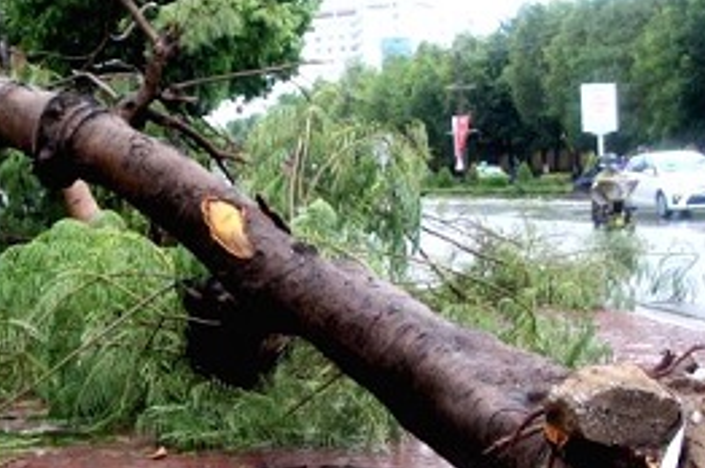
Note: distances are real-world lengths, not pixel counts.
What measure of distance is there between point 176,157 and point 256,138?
1.88 meters

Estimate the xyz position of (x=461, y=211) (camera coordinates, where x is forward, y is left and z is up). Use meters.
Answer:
(7.89, -0.61, 0.13)

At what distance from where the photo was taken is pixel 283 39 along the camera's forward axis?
70.6 ft

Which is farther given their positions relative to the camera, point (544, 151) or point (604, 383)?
point (544, 151)

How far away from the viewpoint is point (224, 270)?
5.53 meters

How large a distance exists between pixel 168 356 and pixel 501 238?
6.68 ft

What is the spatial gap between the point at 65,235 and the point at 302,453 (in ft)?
6.14

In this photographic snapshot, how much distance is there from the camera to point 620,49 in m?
50.5

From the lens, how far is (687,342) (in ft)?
32.0

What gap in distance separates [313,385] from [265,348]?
0.92 ft

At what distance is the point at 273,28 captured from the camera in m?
21.0

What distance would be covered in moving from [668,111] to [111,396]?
41.1 meters

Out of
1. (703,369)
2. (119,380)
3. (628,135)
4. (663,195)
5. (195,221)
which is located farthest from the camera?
(628,135)

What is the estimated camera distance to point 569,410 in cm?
382

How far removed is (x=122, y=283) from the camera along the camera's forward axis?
6623 millimetres

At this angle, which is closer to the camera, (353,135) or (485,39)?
(353,135)

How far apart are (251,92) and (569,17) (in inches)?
1458

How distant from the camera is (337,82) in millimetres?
8021

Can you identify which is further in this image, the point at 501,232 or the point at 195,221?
the point at 501,232

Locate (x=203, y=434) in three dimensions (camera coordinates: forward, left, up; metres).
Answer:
(6.26, 0.67, -0.90)

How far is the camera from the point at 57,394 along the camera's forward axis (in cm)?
692

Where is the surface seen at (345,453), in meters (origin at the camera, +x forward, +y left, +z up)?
(6.15, 0.03, -0.97)

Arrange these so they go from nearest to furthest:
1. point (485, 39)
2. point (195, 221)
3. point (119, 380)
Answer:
point (195, 221)
point (119, 380)
point (485, 39)
